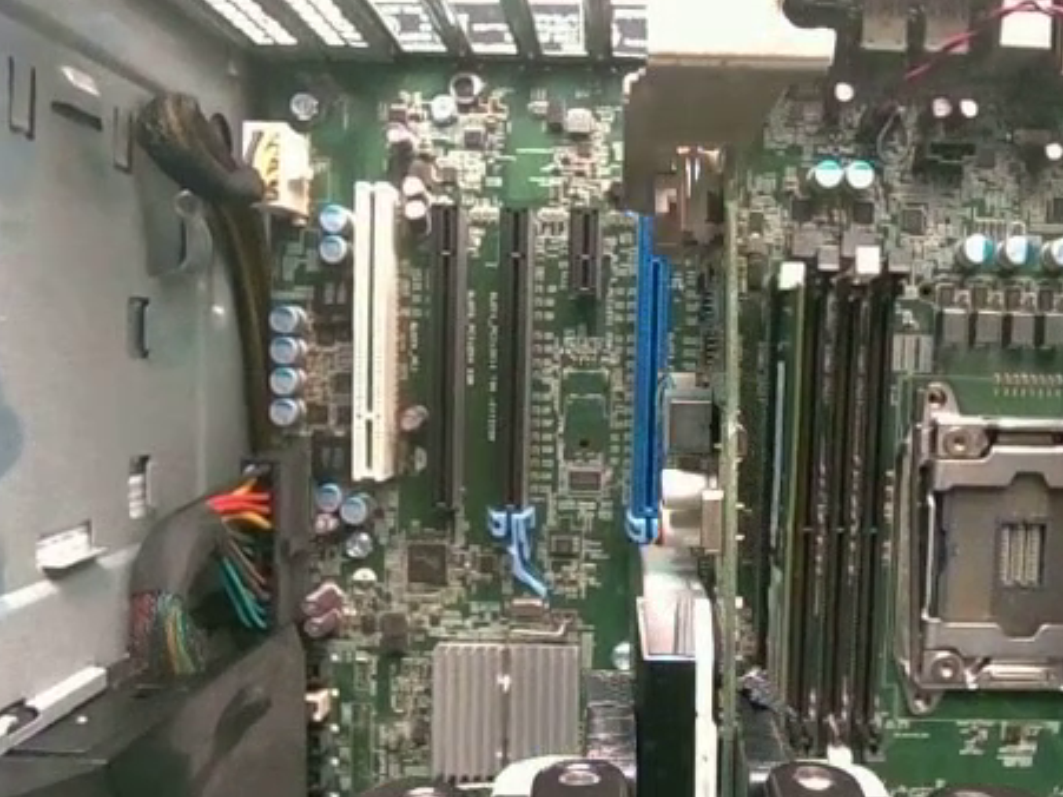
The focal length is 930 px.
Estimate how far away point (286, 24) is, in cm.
24.6
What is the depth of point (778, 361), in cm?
26.9
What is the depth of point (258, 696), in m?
0.231
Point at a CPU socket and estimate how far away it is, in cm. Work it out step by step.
Position in the image: (1019, 569)
Endpoints: (1017, 688), (1021, 417)
Apparent size = √((1021 - 1017)² + (688 - 417)²) = 271 px
Real size ≈ 8.4 cm
Distance from the camera = focal length × real size / apparent size = 930 × 8.4 / 271 = 28.8 cm
